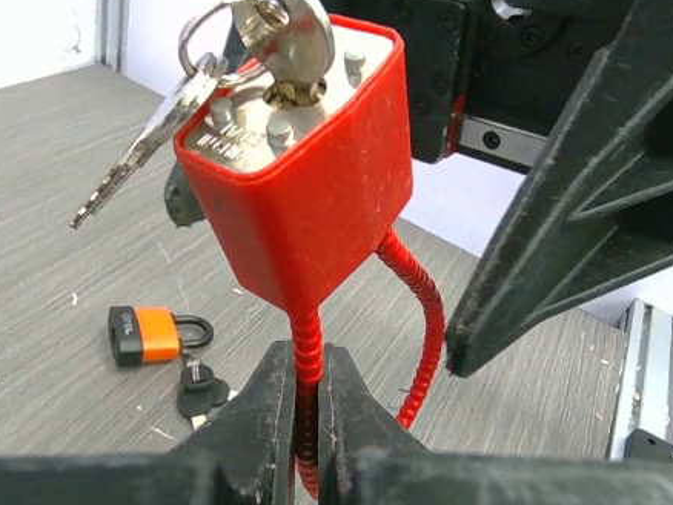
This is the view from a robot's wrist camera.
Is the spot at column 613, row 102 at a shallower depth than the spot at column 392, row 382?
Yes
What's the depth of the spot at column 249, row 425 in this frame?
About 3.5 inches
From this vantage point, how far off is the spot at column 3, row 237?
About 18.7 inches
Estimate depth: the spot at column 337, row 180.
About 3.2 inches
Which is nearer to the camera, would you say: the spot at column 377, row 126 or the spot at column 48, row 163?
The spot at column 377, row 126
